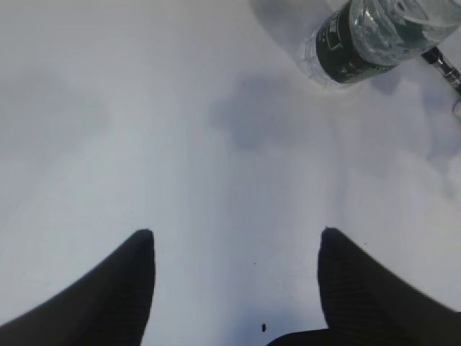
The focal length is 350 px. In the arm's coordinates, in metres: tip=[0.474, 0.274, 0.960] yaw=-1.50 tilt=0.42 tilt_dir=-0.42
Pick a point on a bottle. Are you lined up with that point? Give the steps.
Bottle: at (372, 35)
Going straight down, the gripper lands at: (190, 201)
Offset right in the image ≈ 0.104 m
Offset up in the image ≈ 0.111 m
Image right, in the arm's axes = (cos(yaw), sin(yaw)) = (cos(-1.50), sin(-1.50)) = (0.071, -0.997)
Image up, in the arm's axes = (-sin(yaw), cos(yaw)) = (0.997, 0.071)
Move = offset right · image right + offset up · image up = 0.104 · (0.071, -0.997) + 0.111 · (0.997, 0.071) = (0.118, -0.096) m
Goal = tip + move = (0.474, 0.274) + (0.118, -0.096) = (0.592, 0.178) m
Length of the move = √(0.118² + (-0.096)²) = 0.152 m
Lined up (within 0.02 m)? 0.152 ≥ 0.02, so no
